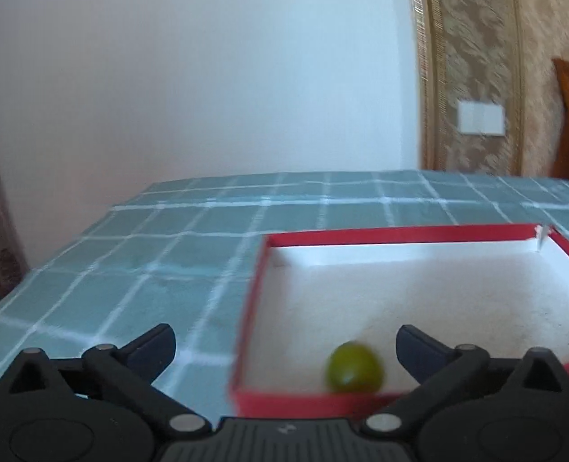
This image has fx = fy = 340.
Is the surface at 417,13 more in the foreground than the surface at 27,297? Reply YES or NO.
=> NO
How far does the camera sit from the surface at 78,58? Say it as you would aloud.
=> Sixty-seven centimetres
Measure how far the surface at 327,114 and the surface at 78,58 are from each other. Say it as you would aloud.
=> Sixty-nine centimetres
